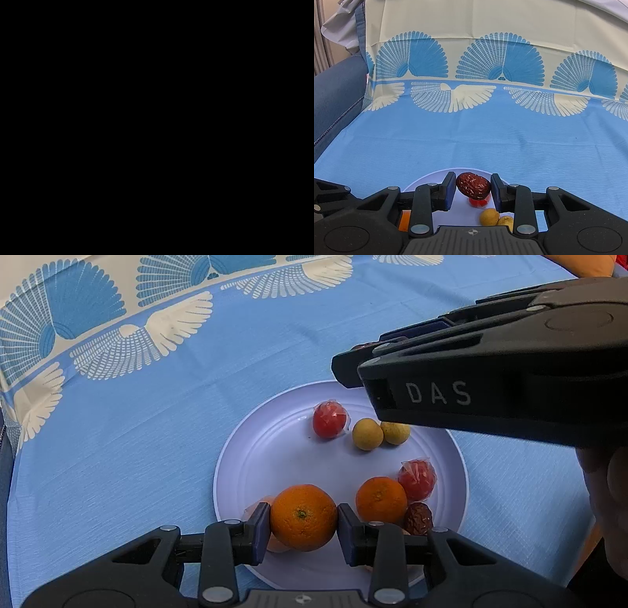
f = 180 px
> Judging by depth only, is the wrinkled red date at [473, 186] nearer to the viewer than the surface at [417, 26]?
yes
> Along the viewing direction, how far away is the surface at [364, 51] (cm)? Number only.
54.7
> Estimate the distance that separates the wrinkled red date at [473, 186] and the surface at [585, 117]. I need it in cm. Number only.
43.5
